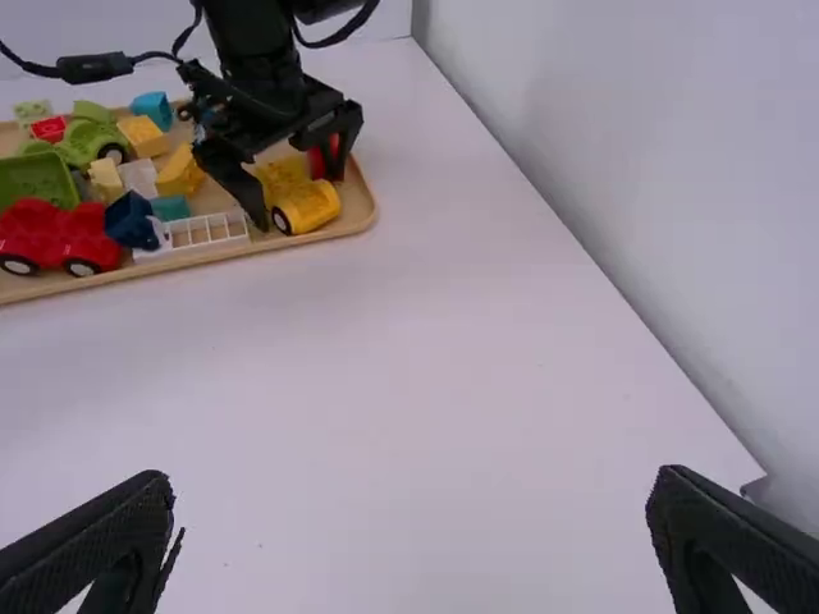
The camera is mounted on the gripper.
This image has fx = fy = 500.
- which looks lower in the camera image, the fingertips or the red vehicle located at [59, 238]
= the fingertips
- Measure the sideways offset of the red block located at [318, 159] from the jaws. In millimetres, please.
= left: 94
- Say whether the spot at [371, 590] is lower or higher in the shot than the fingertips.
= lower
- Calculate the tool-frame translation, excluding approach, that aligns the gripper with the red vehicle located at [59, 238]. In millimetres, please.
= left: 285 and down: 48
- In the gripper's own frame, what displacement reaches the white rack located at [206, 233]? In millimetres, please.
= left: 182, down: 56 and forward: 356
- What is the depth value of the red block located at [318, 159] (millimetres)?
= 490
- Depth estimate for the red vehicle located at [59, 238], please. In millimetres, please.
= 400
